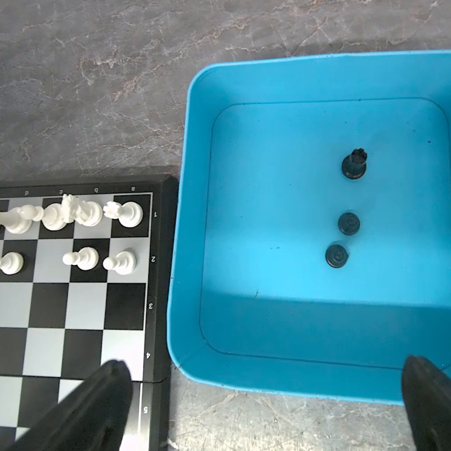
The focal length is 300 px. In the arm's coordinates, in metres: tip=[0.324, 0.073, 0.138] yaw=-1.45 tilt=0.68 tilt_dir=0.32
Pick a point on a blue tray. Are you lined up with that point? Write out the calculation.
Blue tray: pixel (333, 60)
Going straight down, the gripper lands at: (289, 312)
Error right in the image ≈ 0.035 m
Error up in the image ≈ 0.149 m
Image right, in the arm's axes = (cos(yaw), sin(yaw)) = (cos(-1.45), sin(-1.45)) = (0.121, -0.993)
Image up, in the arm's axes = (-sin(yaw), cos(yaw)) = (0.993, 0.121)
Move = error right * image right + error up * image up = 0.035 * (0.121, -0.993) + 0.149 * (0.993, 0.121) = (0.152, -0.017) m
Goal = tip + move = (0.324, 0.073) + (0.152, -0.017) = (0.476, 0.056) m
Distance to move = sqrt(0.152^2 + (-0.017)^2) = 0.153 m
Lined up (within 0.02 m)? 0.153 >= 0.02, so no
